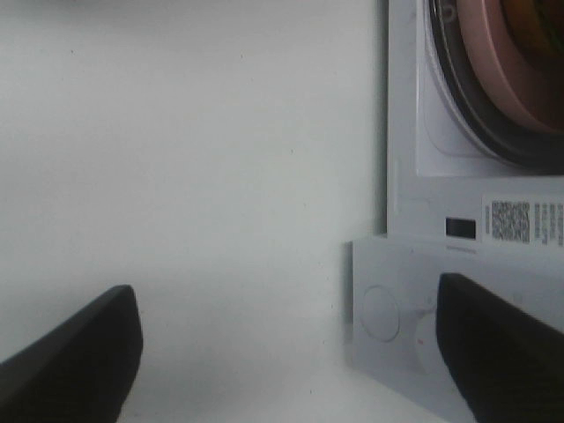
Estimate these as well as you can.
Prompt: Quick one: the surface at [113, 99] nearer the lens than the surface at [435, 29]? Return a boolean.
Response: true

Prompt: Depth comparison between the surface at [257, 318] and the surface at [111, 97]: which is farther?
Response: the surface at [257, 318]

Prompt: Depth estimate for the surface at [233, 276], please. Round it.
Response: roughly 11 inches

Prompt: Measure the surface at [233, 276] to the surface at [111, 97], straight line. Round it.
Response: roughly 5 inches

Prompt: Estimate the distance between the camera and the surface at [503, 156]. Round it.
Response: roughly 14 inches

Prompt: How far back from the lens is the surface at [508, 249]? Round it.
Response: roughly 9 inches

